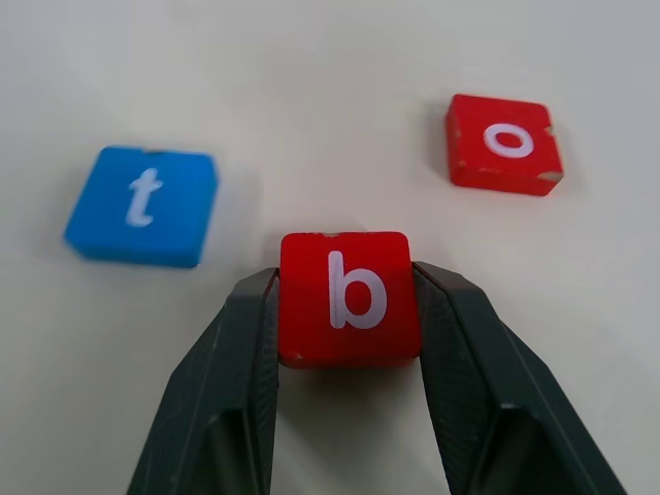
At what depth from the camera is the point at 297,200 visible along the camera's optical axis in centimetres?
11.8

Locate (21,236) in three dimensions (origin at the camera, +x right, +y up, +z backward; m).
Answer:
(-0.082, 0.003, -0.108)

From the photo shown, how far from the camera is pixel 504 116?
0.125 meters

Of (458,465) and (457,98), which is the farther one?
(457,98)

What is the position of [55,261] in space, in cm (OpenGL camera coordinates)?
(-7.1, -0.4, -10.6)

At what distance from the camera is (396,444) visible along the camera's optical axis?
9.1 centimetres

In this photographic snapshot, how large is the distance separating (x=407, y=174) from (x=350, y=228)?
0.026 meters

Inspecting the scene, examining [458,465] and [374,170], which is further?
[374,170]

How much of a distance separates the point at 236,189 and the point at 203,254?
0.022 metres

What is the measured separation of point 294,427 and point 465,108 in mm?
104

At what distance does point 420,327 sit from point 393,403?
21mm

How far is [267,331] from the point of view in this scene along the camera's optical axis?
7.5 cm

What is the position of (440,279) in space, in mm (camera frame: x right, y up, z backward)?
(25, -7, -86)

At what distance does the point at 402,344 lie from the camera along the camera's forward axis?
0.286 ft

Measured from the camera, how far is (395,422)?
0.306 ft

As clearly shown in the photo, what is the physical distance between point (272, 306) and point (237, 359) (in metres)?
0.021

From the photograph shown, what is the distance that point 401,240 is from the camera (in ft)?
0.323

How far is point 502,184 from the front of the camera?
0.392 ft

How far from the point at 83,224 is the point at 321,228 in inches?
2.38

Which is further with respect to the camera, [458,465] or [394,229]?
[394,229]

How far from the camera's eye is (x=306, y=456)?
3.48 inches
